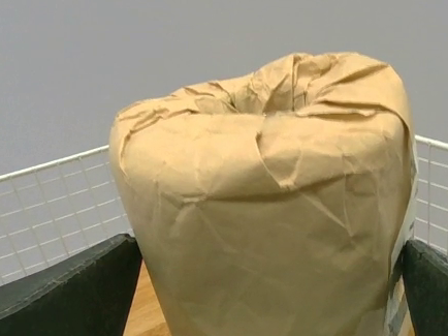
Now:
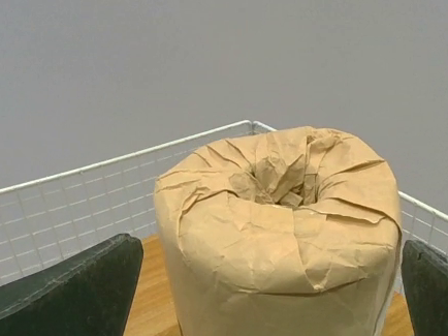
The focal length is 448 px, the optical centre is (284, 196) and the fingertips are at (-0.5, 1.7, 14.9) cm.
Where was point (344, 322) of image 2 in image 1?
[336, 243]
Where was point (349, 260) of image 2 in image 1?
[328, 147]
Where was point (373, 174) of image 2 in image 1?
[373, 79]
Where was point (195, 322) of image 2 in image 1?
[153, 266]
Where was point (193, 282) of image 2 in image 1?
[139, 207]
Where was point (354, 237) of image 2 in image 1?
[338, 127]
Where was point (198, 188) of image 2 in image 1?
[156, 111]
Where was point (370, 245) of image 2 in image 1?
[358, 132]
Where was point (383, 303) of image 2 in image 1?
[396, 228]
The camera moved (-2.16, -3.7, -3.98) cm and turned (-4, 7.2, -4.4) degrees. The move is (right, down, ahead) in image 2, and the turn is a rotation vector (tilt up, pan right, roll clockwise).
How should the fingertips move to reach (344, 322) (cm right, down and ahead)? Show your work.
Match in image 1: (336, 243)
Lens distortion: small
With the camera's turn undone = (336, 243) rotated by (4, -7.2, 4.4) degrees = (277, 213)
Disparity in y = 213 - 322 = -109 px
Pixels from centre = 213 - 196 = 17 px
Depth = (focal length · move down - pixels from centre · move ahead) / disparity = (448 · (-3.7) - 17 · (-3.98)) / (-109) = (-1657.6 - (-67.66)) / (-109) = -1589.94 / (-109) = 14.6 cm
Right of the camera = (x - centre x) · depth / focal length = (344 - 284) · 14.6 / 448 = 2.0 cm
Down from the camera = (y - centre y) · depth / focal length = (322 - 196) · 14.6 / 448 = 4.1 cm
From the fingertips = (right, down, depth) - fingertips = (2.0, 4.1, 14.6) - (-0.5, 1.7, 14.9) = (2.5, 2.4, -0.3) cm
Would closing now pinch that exact spot? maybe
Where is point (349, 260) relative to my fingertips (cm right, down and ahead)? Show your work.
Match in image 1: (328, 147)
Lens distortion: small
With the camera's turn undone = (328, 147) rotated by (4, -7.2, 4.4) degrees = (277, 117)
Disparity in y = 117 - 260 = -143 px
Pixels from centre = 117 - 196 = -79 px
Depth = (focal length · move down - pixels from centre · move ahead) / disparity = (448 · (-3.7) - (-79) · (-3.98)) / (-143) = (-1657.6 - 314.42) / (-143) = -1972.02 / (-143) = 13.8 cm
Right of the camera = (x - centre x) · depth / focal length = (349 - 284) · 13.8 / 448 = 2.0 cm
Down from the camera = (y - centre y) · depth / focal length = (260 - 196) · 13.8 / 448 = 2.0 cm
From the fingertips = (right, down, depth) - fingertips = (2.0, 2.0, 13.8) - (-0.5, 1.7, 14.9) = (2.5, 0.3, -1.1) cm
Would closing now pinch that exact spot? maybe
